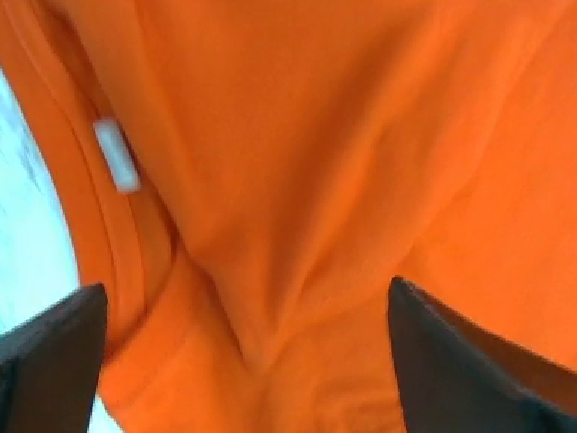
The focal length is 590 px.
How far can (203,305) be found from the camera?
0.830ft

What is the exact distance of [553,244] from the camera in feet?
0.894

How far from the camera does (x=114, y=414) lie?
0.831ft

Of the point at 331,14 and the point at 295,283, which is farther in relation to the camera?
the point at 295,283

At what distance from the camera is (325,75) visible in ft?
0.781

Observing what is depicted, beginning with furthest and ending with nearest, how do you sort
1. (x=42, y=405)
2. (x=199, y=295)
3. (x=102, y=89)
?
1. (x=199, y=295)
2. (x=102, y=89)
3. (x=42, y=405)

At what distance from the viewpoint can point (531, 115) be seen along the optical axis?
0.853ft

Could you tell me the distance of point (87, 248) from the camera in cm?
24.2

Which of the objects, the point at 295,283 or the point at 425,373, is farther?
the point at 295,283

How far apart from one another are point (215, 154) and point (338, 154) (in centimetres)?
5.1

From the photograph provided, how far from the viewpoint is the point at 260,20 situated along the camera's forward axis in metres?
0.230

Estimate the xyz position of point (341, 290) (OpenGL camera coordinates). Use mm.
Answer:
(23, -32, -259)

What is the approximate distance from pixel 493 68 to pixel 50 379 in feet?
0.663

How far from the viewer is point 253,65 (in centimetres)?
23.3

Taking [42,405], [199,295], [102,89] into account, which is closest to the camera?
[42,405]

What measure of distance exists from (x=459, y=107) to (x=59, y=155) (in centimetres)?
16.0

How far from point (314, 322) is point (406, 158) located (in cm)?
8.1

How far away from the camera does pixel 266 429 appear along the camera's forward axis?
268 millimetres

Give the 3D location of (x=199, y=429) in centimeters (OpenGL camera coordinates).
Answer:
(-4.0, -9.6, -26.3)

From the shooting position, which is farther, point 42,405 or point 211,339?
point 211,339

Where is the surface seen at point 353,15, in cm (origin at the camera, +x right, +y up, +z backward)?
(2.5, 7.9, -23.4)

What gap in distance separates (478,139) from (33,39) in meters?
0.177

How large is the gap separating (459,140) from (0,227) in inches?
7.48
